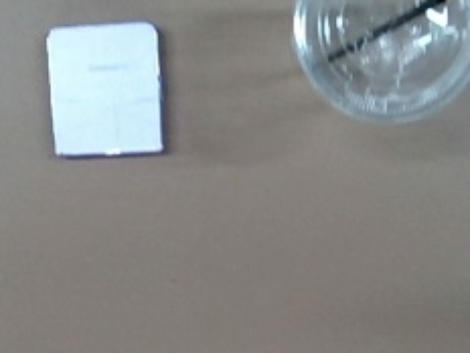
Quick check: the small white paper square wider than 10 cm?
No
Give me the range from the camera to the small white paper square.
~52.2 cm
